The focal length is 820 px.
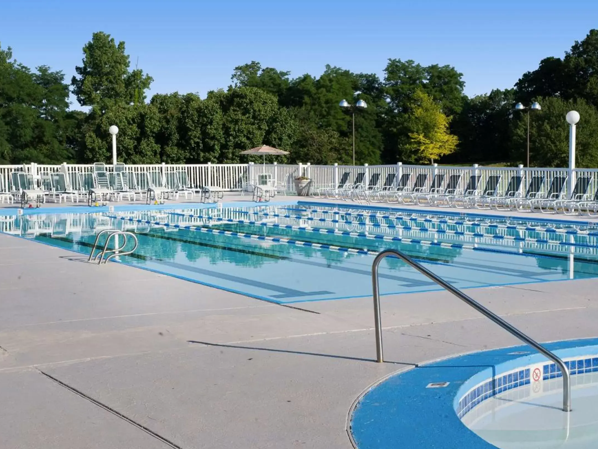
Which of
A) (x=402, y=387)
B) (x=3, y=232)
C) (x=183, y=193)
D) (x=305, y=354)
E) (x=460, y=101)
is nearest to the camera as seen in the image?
(x=402, y=387)

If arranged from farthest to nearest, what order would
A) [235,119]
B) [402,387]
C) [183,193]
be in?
[235,119] → [183,193] → [402,387]

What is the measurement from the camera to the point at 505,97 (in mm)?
61741

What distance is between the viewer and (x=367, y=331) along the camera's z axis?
6.32m

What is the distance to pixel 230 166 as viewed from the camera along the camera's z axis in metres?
31.4

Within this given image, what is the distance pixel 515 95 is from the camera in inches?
2383

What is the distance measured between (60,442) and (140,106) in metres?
41.2

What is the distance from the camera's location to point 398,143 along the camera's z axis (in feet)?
199

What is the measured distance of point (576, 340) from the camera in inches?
230

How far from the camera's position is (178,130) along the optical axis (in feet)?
140

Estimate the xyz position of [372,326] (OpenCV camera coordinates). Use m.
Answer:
(0.59, 0.82, 6.53)

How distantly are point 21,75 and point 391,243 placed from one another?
1476 inches

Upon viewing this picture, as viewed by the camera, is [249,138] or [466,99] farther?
[466,99]

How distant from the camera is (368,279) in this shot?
33.8ft

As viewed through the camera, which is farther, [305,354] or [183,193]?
[183,193]

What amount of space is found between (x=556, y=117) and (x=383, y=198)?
2631 cm

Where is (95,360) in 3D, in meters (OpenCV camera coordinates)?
(-1.36, 0.91, 5.46)

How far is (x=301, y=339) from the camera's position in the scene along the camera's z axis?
6080 mm

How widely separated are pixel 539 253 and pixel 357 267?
301cm

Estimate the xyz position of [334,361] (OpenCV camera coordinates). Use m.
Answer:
(0.23, 0.90, 5.34)

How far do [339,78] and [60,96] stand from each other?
20.6 m

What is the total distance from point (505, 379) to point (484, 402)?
1.00 ft

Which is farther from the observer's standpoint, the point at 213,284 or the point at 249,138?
the point at 249,138
